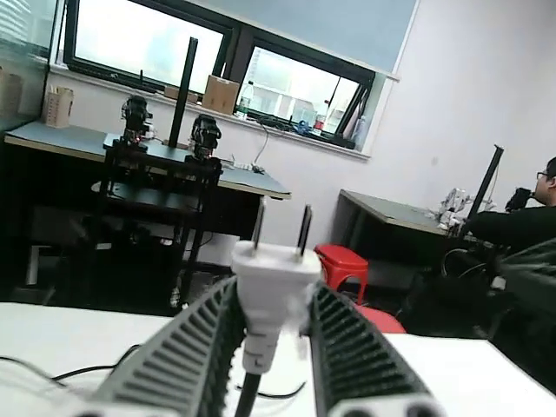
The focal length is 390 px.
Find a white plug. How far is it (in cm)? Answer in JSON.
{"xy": [274, 274], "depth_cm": 11.2}
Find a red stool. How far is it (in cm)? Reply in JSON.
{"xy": [342, 264], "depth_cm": 205.6}
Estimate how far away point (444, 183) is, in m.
2.765
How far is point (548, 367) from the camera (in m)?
1.458
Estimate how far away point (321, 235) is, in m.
2.595
